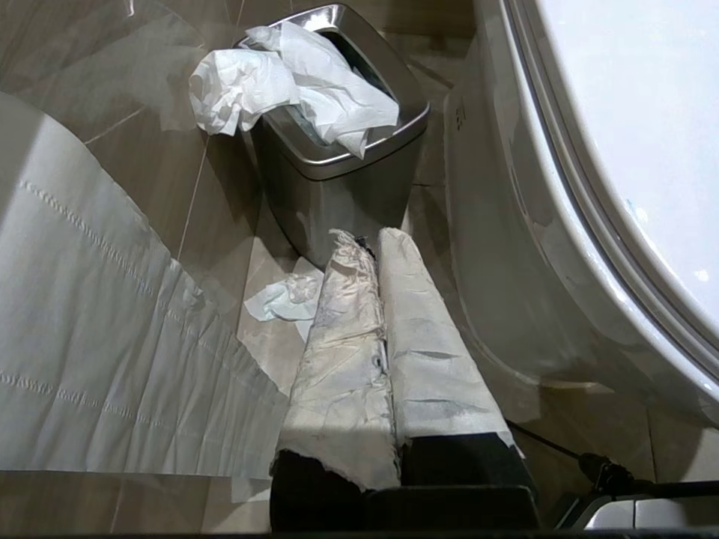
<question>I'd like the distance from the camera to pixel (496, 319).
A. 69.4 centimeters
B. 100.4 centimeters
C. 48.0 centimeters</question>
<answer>A.</answer>
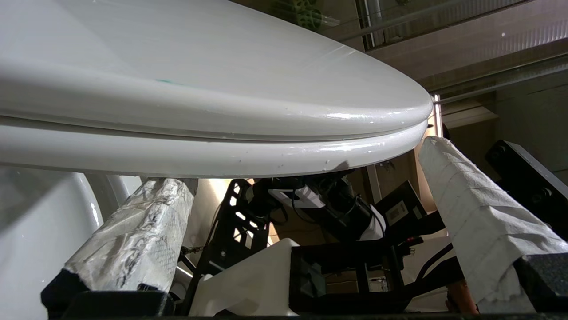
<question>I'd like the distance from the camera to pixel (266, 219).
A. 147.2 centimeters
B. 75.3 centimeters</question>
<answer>B.</answer>
